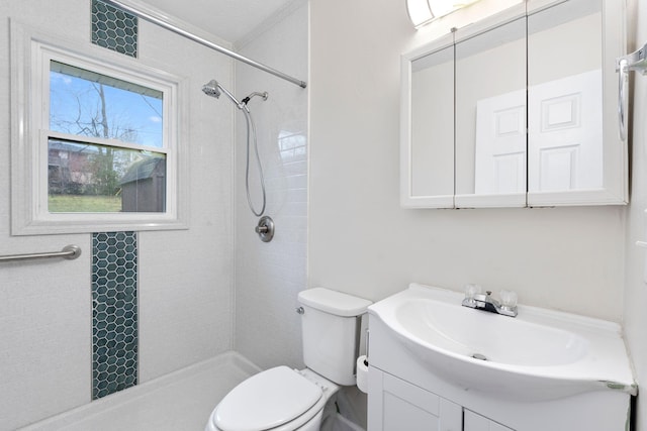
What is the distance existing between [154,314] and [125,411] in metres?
0.55

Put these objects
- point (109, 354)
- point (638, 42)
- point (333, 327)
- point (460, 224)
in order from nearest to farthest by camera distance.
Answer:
point (638, 42), point (460, 224), point (333, 327), point (109, 354)

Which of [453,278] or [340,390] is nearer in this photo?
[453,278]

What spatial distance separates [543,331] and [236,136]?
7.00 ft

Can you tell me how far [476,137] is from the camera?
104cm

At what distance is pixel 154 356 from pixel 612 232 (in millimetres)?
2351

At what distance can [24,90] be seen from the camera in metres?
1.43

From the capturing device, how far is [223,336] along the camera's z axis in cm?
220

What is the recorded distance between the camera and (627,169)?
0.74m

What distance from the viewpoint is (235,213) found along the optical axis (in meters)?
2.24

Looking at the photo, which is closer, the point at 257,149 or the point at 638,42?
the point at 638,42

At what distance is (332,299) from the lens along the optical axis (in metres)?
1.40

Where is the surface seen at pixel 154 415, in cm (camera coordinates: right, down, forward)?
(-100, 118, 169)

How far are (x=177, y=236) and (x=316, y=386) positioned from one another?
1.35 meters

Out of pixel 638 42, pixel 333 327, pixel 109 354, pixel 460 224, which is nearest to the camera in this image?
pixel 638 42

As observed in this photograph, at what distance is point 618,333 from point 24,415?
2.49 metres

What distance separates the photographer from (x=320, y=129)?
62.9 inches

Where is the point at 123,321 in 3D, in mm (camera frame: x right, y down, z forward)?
(-1214, 646, 1747)

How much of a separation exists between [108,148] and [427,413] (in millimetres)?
2057

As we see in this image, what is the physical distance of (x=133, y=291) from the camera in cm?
178

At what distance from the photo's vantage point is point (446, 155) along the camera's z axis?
1.11 meters

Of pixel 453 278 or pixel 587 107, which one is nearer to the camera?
pixel 587 107

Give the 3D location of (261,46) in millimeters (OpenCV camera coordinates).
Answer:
(-428, -1163, 1979)
